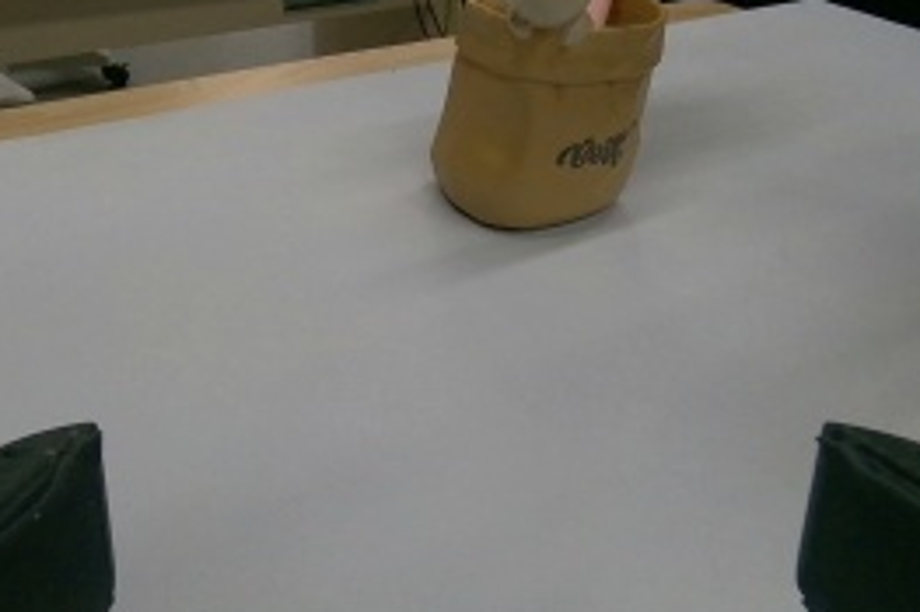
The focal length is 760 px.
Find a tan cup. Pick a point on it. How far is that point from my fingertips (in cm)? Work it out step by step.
Where the fingertips would meet: at (436, 459), depth ≈ 11.4 cm
Tan cup: at (540, 124), depth ≈ 28.0 cm
Forward = object depth - fingertip depth = 28.0 - 11.4 = 16.6 cm
Right of the fingertips ≈ 5.3 cm
Down from the fingertips ≈ -11.3 cm
Total distance = √(forward² + right² + down²) = √(16.6² + 5.3² + (-11.3)²) = 20.8 cm
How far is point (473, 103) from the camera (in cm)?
29.1
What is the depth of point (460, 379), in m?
0.24
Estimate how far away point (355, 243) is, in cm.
30.1
